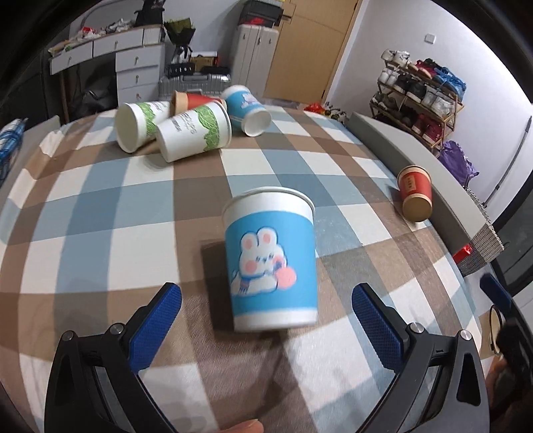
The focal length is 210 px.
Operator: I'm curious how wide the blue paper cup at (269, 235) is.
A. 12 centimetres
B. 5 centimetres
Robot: B. 5 centimetres
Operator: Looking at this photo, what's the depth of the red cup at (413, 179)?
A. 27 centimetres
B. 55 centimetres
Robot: A. 27 centimetres
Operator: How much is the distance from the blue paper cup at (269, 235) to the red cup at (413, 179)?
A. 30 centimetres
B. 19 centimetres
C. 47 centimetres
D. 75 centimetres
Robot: A. 30 centimetres
